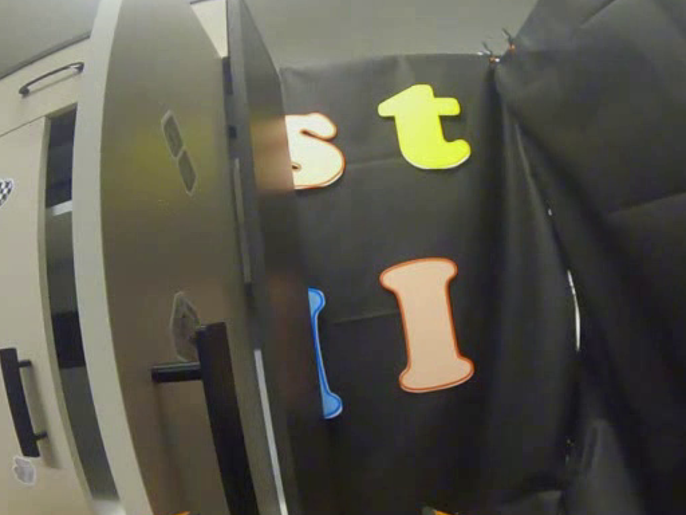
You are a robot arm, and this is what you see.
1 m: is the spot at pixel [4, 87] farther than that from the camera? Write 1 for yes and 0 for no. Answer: 0
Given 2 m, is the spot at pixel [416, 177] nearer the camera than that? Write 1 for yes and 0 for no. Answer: 1
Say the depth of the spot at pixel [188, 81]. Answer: 0.312 m.
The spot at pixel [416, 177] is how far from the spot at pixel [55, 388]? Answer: 0.879 m.
